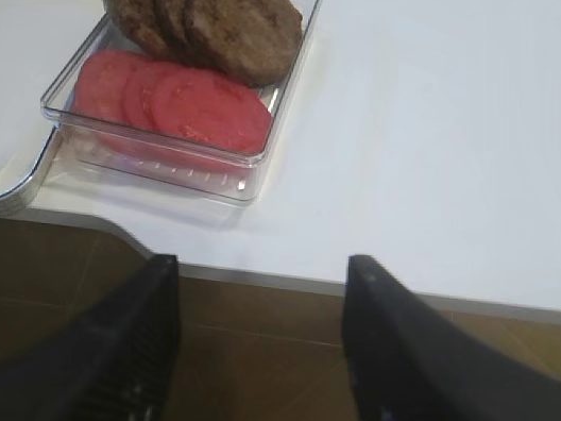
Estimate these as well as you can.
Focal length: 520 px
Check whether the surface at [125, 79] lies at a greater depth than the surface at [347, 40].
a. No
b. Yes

a

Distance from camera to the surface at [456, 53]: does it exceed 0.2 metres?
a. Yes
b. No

a

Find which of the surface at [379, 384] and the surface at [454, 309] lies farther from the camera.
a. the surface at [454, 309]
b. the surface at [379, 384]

a

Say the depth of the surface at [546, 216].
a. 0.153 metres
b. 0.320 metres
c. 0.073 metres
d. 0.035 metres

b

